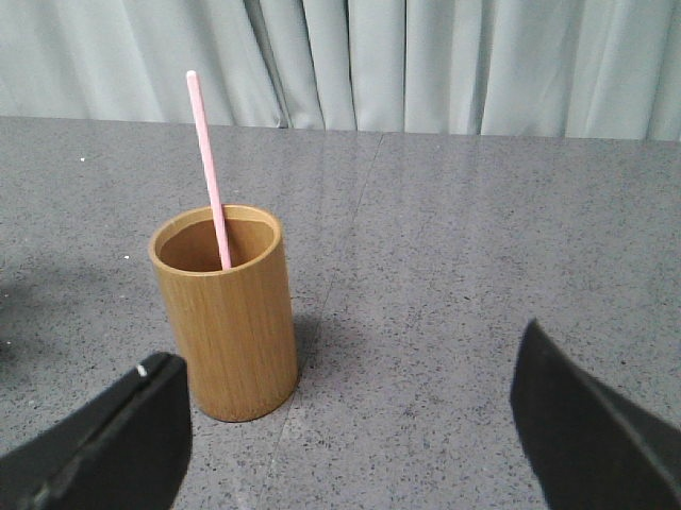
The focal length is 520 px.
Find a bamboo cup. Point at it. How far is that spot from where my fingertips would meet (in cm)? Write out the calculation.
Where the fingertips would meet: at (350, 386), depth: about 11.7 cm
Bamboo cup: at (229, 312), depth: about 31.3 cm
Ahead = object depth - fingertip depth = 31.3 - 11.7 = 19.6 cm
Right of the fingertips: about -6.7 cm
Down from the fingertips: about 1.0 cm
Total distance = sqrt(ahead^2 + right^2 + down^2) = sqrt(19.6^2 + (-6.7)^2 + 1.0^2) = 20.7 cm
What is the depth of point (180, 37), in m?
0.759
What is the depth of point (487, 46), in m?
0.692
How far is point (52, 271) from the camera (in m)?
0.528
